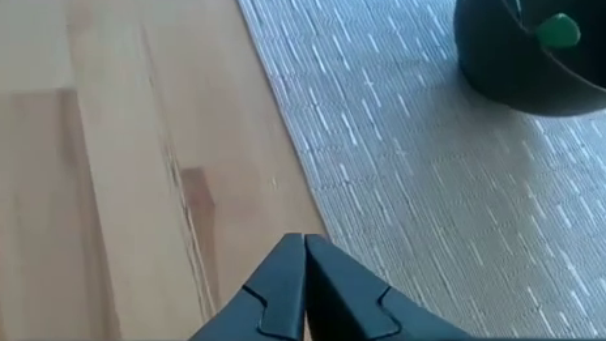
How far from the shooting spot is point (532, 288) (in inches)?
11.16

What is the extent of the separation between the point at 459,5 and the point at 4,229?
1.056 ft

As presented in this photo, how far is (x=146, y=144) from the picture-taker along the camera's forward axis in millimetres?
222

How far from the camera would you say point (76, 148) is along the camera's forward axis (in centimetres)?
20.6

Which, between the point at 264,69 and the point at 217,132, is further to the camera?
the point at 264,69

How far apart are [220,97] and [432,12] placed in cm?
21.6

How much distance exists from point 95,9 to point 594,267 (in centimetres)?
37.4

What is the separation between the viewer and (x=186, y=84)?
247mm

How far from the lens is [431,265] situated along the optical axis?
10.25 inches

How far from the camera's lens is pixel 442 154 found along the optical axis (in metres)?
0.302

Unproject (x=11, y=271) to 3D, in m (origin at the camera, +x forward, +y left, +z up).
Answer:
(0.173, 0.128, -0.044)

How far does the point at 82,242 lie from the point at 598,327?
321 mm

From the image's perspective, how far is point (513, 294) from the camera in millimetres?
276

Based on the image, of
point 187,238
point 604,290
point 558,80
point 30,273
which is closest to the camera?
point 30,273

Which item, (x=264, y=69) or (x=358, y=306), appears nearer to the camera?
(x=358, y=306)

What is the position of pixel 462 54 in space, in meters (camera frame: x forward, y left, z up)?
(0.329, -0.118, 0.087)

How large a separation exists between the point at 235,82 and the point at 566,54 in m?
0.279

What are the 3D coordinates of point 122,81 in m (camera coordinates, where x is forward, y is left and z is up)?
(0.232, 0.102, 0.050)

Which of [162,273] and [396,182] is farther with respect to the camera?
[396,182]

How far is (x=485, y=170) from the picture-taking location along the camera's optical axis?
0.313 meters

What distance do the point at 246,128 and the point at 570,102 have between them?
20.8 cm

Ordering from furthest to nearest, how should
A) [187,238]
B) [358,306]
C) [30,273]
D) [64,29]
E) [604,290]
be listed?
[604,290] > [64,29] > [187,238] > [30,273] > [358,306]

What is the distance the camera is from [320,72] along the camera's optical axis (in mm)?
291
